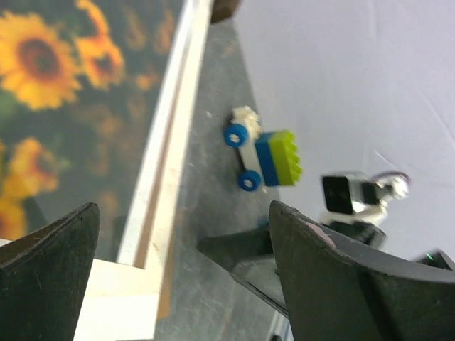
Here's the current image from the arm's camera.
Q1. Which direction and how far sideways to align the fingertips with the small toy brick car? Use a full sentence.
A1. With respect to the gripper tips, the lateral displacement of the small toy brick car is 100 mm to the right.

Q2. What distance is the small toy brick car from the camera at? Use a full sentence.
A2. In this image, the depth of the small toy brick car is roughly 371 mm.

